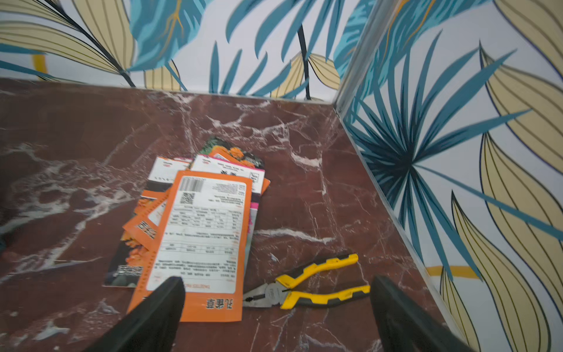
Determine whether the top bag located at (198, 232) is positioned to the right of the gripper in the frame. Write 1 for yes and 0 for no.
0

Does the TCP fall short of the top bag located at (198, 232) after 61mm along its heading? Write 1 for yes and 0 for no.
1

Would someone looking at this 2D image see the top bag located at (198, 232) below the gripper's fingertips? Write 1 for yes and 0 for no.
0

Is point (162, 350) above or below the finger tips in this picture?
below

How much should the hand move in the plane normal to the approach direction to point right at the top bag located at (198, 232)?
left 104mm; down 91mm

